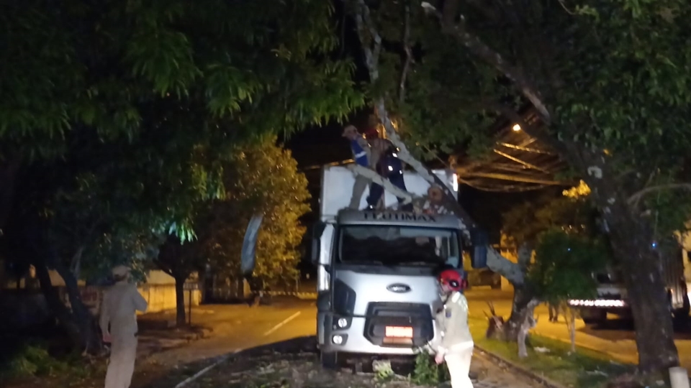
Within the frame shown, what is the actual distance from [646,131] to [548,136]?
2.20 m

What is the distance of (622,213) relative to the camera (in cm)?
1142

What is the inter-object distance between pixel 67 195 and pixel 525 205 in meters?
27.4

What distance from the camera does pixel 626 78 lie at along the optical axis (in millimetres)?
9602

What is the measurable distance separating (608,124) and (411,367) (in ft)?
20.0

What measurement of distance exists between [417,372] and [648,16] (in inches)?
250

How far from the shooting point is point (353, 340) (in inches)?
497

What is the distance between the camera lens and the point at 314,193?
44.7 m

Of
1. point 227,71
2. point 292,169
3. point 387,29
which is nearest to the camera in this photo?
point 227,71

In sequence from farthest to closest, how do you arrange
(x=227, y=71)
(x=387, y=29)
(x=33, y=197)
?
1. (x=387, y=29)
2. (x=33, y=197)
3. (x=227, y=71)

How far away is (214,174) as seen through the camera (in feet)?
36.2

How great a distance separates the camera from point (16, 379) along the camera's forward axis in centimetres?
1334

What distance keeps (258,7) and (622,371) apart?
8627mm

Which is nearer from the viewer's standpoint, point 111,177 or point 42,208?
point 111,177

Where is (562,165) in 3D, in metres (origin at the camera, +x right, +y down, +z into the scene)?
(6.21, -0.81, 22.66)

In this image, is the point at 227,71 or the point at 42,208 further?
the point at 42,208

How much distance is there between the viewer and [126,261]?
650 inches

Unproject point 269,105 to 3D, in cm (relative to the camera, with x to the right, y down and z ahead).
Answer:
(-85, -99, 886)

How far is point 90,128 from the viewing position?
9.47 meters

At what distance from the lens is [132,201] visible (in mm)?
10758

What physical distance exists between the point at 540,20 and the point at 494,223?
36.1 metres

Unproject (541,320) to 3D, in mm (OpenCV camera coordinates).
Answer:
(6089, 3944, 24562)

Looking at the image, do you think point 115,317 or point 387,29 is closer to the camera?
point 115,317
